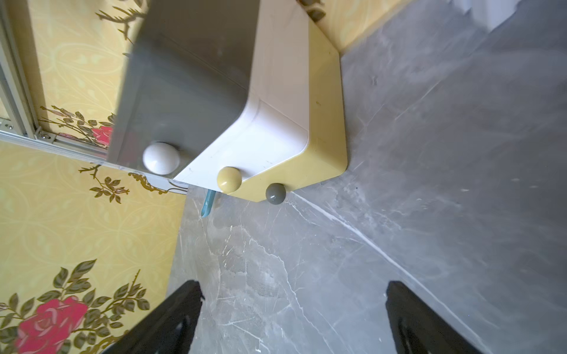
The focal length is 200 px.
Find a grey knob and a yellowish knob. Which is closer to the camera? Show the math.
Grey knob: at (276, 189), depth: about 26.9 cm
Yellowish knob: at (229, 177), depth: about 22.1 cm
Comparison: 22.1 < 26.9
Closer to the camera: yellowish knob
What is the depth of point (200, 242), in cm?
52.8
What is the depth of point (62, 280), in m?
0.524
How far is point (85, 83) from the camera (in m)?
0.417
